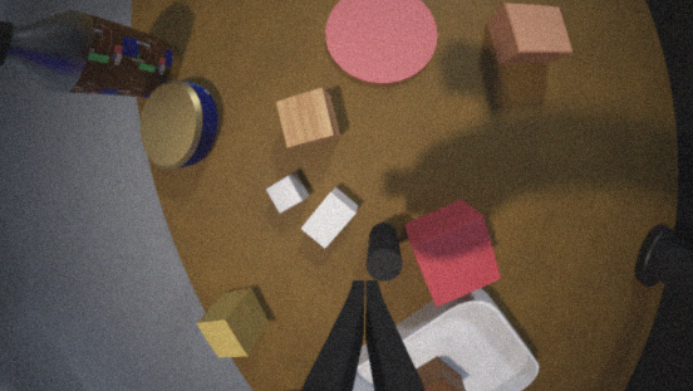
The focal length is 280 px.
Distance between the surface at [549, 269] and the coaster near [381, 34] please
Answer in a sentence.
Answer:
The 3D distance between the surface at [549, 269] and the coaster near [381, 34] comes to 289 mm.
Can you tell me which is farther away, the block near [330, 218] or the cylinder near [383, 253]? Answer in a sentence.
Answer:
Depth comparison of the block near [330, 218] and the cylinder near [383, 253]: the farther is the block.
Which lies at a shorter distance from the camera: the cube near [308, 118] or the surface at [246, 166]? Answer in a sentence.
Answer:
Comparing the cube near [308, 118] with the surface at [246, 166], the nearer to the camera is the cube near [308, 118].
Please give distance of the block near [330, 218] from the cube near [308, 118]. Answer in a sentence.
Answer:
The vector from the block near [330, 218] to the cube near [308, 118] has a length of 80 mm.
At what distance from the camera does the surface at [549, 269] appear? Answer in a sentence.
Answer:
Measured from the camera, the surface at [549, 269] is 234 mm away.
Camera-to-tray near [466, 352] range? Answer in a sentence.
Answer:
From where the picture was taken, the tray near [466, 352] is about 261 mm away.
